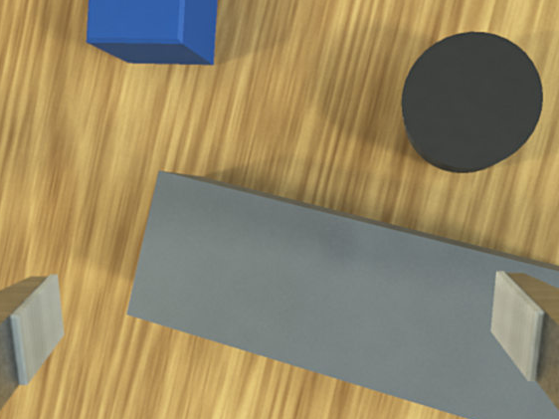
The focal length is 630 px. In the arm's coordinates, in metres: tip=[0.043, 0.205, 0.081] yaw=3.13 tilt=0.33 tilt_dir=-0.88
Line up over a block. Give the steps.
Block: at (342, 298)
Where the gripper would land: (313, 278)
Error right in the image ≈ 0.009 m
Error up in the image ≈ -0.006 m
Image right, in the arm's axes = (cos(yaw), sin(yaw)) = (cos(3.13), sin(3.13)) = (-1.000, 0.012)
Image up, in the arm's axes = (-sin(yaw), cos(yaw)) = (-0.012, -1.000)
Move = error right × image right + error up × image up = 0.009 × (-1.000, 0.012) + (-0.006) × (-0.012, -1.000) = (-0.009, 0.006) m
Goal = tip + move = (0.043, 0.205) + (-0.009, 0.006) = (0.034, 0.211) m
Distance to move = √((-0.009)² + 0.006²) = 0.011 m
Lined up before moving (within 0.02 m)? 0.011 < 0.02, so yes
